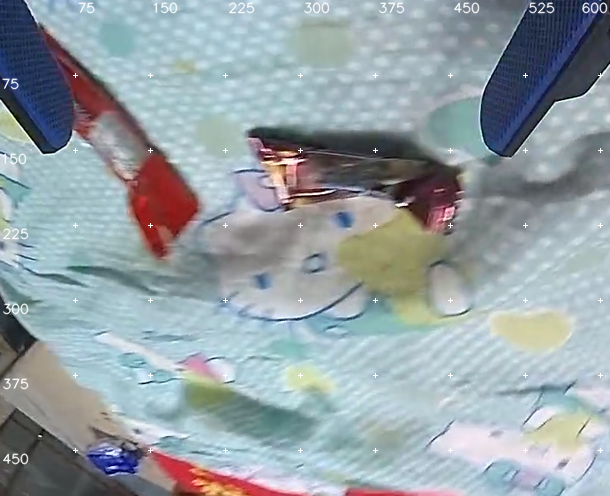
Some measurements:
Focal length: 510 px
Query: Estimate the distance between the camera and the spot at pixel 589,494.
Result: 25.1cm.
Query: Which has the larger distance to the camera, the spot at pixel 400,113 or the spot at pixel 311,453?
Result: The spot at pixel 311,453.
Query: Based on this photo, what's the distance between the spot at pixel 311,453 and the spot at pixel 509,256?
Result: 19.8cm.
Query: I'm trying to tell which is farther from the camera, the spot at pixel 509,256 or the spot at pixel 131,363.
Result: The spot at pixel 131,363.
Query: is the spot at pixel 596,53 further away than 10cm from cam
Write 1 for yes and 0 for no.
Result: 0
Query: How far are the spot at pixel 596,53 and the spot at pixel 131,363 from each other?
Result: 35.2cm.
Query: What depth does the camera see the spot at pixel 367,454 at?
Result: 28.7cm.
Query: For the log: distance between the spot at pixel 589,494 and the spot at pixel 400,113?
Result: 25.5cm.
